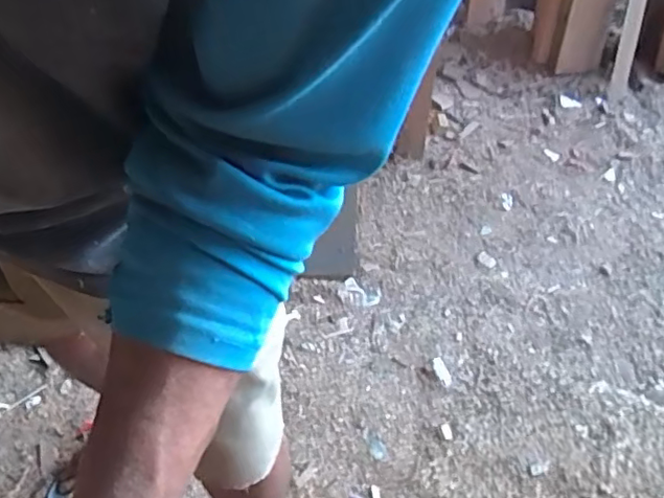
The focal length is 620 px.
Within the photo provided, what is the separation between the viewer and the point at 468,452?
42.98 inches

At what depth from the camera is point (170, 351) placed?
0.28m

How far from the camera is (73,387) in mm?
1113

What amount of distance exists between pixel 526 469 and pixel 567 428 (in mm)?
123

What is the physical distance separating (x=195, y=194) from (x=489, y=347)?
1.06m

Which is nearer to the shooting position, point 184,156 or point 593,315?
point 184,156

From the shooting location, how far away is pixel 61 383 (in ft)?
3.67

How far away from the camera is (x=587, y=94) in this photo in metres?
1.82

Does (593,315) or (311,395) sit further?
(593,315)

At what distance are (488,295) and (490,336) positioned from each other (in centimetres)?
10.2

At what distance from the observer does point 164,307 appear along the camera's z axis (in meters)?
0.28

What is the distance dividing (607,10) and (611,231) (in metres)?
0.68

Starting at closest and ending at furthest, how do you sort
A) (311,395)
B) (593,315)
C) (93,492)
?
(93,492) < (311,395) < (593,315)

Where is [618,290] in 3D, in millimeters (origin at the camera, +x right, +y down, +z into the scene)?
(609, 97, 1383)

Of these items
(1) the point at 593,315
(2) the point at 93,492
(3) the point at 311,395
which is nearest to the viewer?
(2) the point at 93,492

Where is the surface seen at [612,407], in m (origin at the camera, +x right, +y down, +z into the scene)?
(0.515, 0.300, 1.175)

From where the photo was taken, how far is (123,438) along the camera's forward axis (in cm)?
27.4

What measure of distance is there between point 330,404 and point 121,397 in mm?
891

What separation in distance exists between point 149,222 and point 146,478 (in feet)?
0.40

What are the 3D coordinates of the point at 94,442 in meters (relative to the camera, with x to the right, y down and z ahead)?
(-0.116, 0.094, 0.285)

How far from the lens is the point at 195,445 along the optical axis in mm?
284

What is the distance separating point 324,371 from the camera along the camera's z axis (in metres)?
1.19
